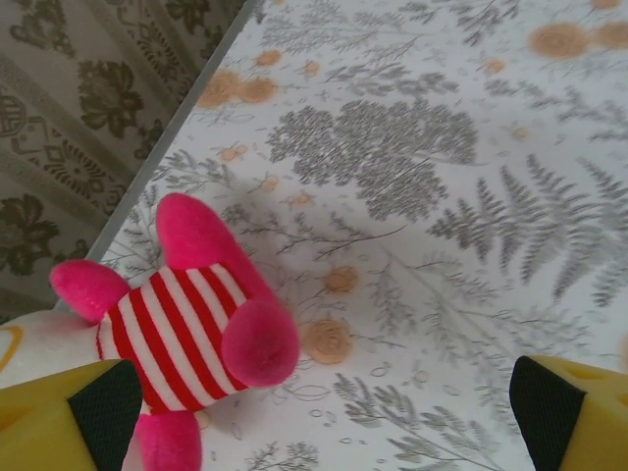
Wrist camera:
From where the camera sits, does the surface at 446,245 lie nearer than the surface at 409,32?
1. No 2. Yes
2

Tell me how far into the scene the surface at 277,318 sits, measured from the camera.
1. 8 cm 2. 84 cm 3. 18 cm 4. 39 cm
3

Depth check: which is nearer the camera, the surface at 205,35 or the surface at 54,146?
1. the surface at 54,146 2. the surface at 205,35
1

Calculate the distance from the surface at 446,245 to the surface at 409,32.
1. 9 cm 2. 20 cm
2

From where this photo was taken, how far away is the surface at 355,102?
1. 30 cm 2. 58 cm
1

Not the pixel distance, the real one: how far is the surface at 277,318 from the surface at 355,102?
1. 20 cm 2. 36 cm
1

Range to the surface at 416,176?
1. 27 cm 2. 49 cm
1

